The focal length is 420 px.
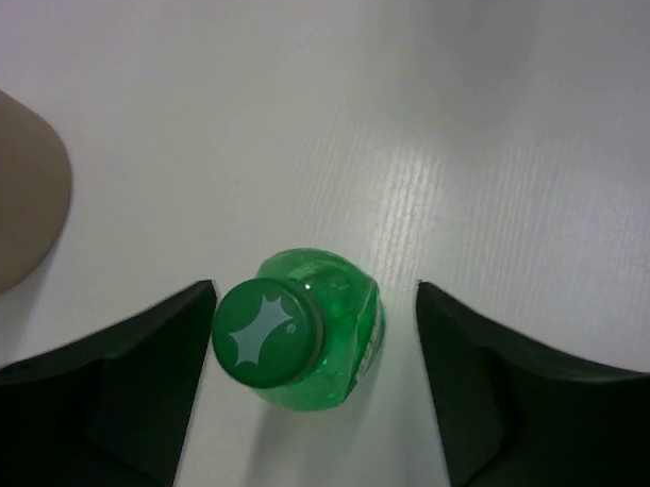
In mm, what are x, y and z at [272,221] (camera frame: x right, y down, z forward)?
(-35, -15, 280)

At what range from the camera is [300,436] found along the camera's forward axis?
252mm

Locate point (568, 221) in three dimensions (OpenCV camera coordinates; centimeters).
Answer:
(14.7, -1.3, 24.7)

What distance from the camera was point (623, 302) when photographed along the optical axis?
0.770ft

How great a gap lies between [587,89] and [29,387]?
12.29 inches

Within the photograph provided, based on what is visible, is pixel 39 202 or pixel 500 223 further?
pixel 39 202

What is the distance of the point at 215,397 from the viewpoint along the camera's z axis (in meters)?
0.266

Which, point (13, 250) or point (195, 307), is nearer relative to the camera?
point (195, 307)

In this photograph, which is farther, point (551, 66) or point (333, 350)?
point (551, 66)

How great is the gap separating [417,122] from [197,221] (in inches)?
6.46

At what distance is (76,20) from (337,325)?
1.188 feet

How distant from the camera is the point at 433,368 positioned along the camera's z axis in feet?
0.410

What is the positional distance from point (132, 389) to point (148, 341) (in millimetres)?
11

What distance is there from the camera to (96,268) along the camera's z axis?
0.974ft

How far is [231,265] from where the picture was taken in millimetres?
280

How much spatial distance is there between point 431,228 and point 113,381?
212mm

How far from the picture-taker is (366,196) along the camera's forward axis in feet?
0.892

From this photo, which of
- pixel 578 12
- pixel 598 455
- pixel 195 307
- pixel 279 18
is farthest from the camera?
pixel 279 18

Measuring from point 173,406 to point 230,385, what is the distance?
6.28 inches

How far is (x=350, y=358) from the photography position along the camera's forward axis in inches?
5.99

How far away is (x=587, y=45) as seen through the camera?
0.867 feet

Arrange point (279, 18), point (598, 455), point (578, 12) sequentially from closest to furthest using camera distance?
1. point (598, 455)
2. point (578, 12)
3. point (279, 18)

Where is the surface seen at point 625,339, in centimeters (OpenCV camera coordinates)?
(17.0, 5.4, 23.1)
